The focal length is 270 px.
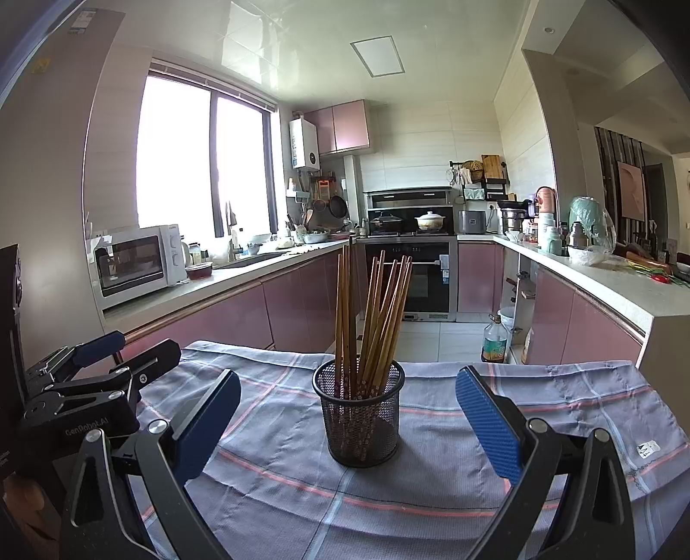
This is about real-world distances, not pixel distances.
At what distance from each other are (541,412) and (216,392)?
0.366 meters

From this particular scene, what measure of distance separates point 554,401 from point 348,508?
300mm

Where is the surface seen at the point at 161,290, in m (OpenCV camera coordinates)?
(-0.742, -0.032, 0.875)

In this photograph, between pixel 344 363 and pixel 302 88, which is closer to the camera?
pixel 344 363

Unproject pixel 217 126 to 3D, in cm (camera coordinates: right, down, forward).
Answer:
(-99.7, -132.1, 153.8)

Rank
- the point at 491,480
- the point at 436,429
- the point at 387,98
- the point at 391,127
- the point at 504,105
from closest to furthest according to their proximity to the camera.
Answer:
the point at 491,480, the point at 436,429, the point at 504,105, the point at 387,98, the point at 391,127

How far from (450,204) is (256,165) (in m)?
1.918

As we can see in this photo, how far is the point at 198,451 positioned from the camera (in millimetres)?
67

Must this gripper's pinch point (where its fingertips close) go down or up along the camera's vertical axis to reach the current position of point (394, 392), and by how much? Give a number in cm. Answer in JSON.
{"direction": "down", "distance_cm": 4.7}

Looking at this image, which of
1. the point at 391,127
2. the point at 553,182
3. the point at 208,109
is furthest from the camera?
the point at 391,127

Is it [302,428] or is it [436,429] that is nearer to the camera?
[436,429]

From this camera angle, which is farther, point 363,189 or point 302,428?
point 363,189

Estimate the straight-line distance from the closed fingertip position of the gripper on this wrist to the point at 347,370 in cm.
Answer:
16.0

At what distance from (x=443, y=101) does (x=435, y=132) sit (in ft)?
1.353

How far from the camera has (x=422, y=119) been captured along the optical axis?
2.295 metres

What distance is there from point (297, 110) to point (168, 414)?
9.770ft

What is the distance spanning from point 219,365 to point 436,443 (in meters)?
0.403

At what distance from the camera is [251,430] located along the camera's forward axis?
0.302 metres

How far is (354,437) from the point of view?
231 millimetres

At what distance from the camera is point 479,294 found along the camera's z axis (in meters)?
2.164

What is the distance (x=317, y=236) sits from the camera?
89.13 inches

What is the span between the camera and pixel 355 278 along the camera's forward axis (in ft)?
8.001

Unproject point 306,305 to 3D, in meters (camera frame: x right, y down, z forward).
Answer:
(-0.243, 0.043, 1.579)

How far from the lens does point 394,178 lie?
8.610 feet

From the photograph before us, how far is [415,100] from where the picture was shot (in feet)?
7.198

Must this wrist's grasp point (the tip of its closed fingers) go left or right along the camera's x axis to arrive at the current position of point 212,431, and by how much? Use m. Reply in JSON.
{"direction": "left", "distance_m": 0.050}

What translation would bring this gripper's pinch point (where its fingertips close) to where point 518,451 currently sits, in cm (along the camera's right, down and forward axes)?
(5.0, 1.0, -7.2)
